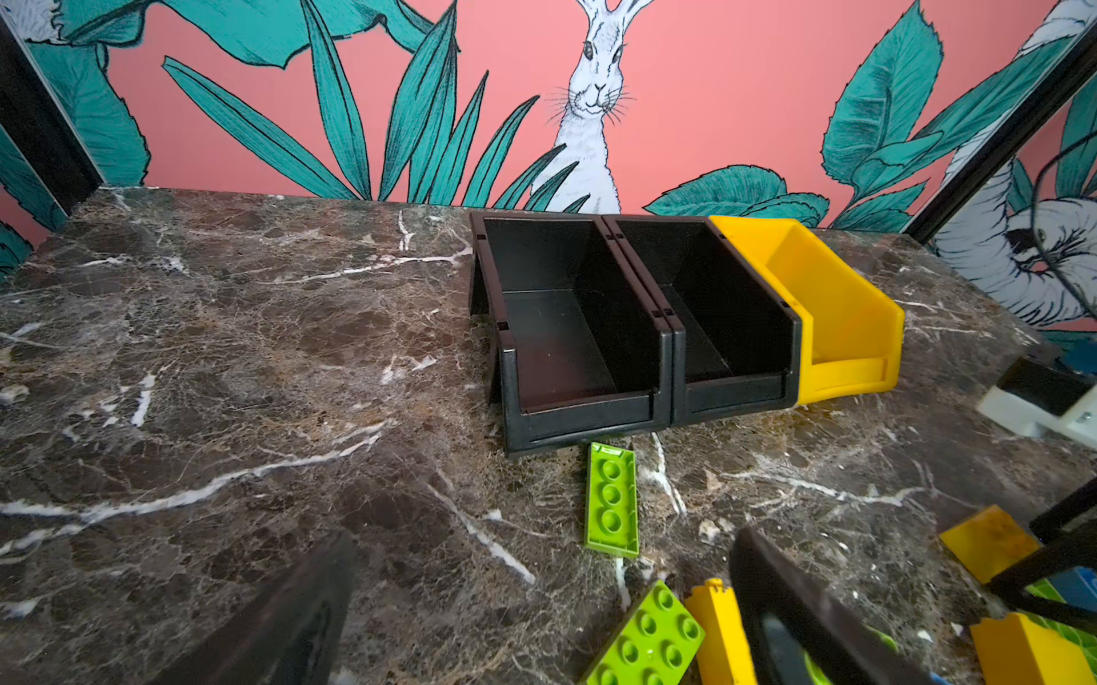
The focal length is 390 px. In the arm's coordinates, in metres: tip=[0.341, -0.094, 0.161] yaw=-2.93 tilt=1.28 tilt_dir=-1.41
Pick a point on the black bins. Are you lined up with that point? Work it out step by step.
Black bins: pixel (585, 414)
Spot straight below the gripper: (481, 663)
Gap right in the picture ≈ 0.054 m
Gap up in the picture ≈ 0.116 m
Picture right, in the arm's axes = (cos(yaw), sin(yaw)) = (cos(-2.93), sin(-2.93)) = (-0.978, -0.210)
Picture up, in the arm's axes = (-sin(yaw), cos(yaw)) = (0.210, -0.978)
Move = gap right × picture right + gap up × picture up = 0.054 × (-0.978, -0.210) + 0.116 × (0.210, -0.978) = (-0.028, -0.125) m
New position = tip + move = (0.341, -0.094) + (-0.028, -0.125) = (0.313, -0.219) m
Distance to move = √((-0.028)² + (-0.125)²) = 0.128 m
Lined up (within 0.02 m)? 0.128 ≥ 0.02, so no
